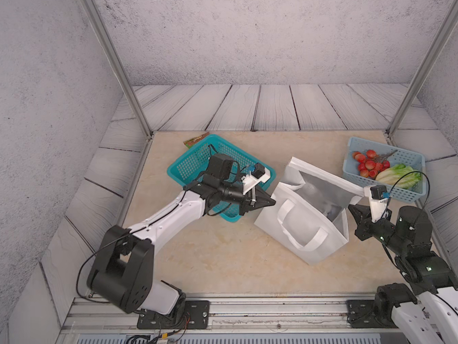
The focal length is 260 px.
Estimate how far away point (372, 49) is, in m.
0.967
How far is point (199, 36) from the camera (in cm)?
93.2
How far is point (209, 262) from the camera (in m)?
0.852
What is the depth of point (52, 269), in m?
0.689
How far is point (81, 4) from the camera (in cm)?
81.1
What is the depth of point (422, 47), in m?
0.959
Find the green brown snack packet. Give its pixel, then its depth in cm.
(188, 143), 117.5 cm
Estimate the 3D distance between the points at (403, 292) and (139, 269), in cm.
64.0
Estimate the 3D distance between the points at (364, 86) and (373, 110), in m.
0.154
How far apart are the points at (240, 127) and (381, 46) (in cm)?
68.4
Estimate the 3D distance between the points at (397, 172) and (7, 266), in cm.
120.8
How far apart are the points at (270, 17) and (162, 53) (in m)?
0.427
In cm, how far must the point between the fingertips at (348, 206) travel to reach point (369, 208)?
10.7
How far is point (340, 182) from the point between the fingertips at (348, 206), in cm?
10.7
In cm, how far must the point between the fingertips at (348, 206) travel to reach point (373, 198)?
12.1
